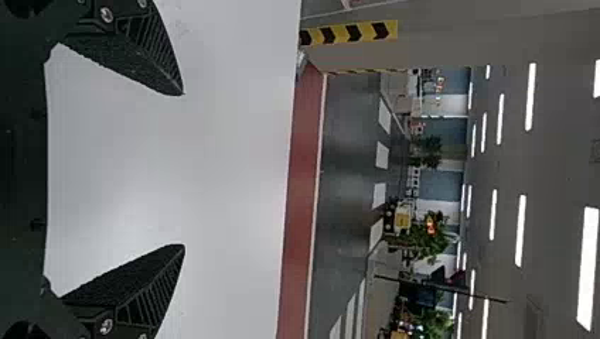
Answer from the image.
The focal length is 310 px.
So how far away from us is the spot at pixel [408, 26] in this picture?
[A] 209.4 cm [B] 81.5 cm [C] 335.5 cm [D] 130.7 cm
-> A
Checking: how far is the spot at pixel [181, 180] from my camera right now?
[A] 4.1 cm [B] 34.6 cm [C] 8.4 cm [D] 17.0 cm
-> B
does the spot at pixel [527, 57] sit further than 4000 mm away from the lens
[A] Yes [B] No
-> B
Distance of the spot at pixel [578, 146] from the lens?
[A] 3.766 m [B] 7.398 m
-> A
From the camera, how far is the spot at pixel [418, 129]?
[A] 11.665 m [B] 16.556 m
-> A
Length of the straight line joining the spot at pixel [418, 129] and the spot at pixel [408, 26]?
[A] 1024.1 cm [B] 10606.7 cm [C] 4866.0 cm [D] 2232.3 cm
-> A
